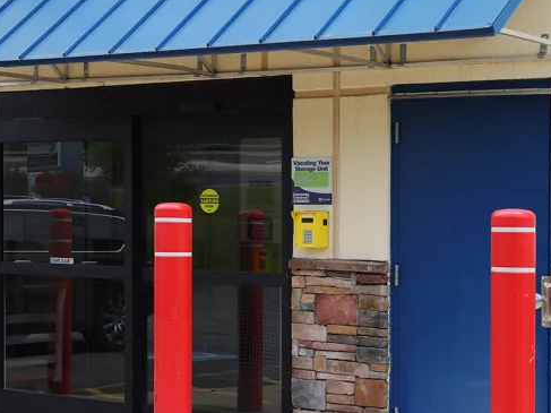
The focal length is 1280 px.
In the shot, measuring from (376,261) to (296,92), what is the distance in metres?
1.26

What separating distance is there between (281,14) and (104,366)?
3278 mm

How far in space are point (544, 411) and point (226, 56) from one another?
3.21 m

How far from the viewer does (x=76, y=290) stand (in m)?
9.61

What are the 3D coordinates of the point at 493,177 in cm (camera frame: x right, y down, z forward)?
(133, -18, 791)

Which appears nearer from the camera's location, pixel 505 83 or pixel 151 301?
pixel 505 83

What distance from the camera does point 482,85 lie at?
26.0 feet

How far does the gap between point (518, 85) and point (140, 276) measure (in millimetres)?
3084

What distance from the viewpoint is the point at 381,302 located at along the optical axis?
26.8 feet

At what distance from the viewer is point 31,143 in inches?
384

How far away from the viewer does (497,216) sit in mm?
6117

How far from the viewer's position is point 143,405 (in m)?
9.24

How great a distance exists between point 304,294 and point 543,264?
159 centimetres

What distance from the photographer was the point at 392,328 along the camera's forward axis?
27.0ft

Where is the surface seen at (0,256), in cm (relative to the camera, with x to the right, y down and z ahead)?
(-214, 39, 987)

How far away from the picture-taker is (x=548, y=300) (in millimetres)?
7610

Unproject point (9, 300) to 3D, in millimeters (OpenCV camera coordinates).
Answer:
(-2070, 731, 9875)

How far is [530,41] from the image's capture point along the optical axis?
7.36 meters

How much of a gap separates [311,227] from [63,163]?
7.31 feet

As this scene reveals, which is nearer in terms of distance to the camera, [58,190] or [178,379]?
[178,379]

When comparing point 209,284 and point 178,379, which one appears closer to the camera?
point 178,379
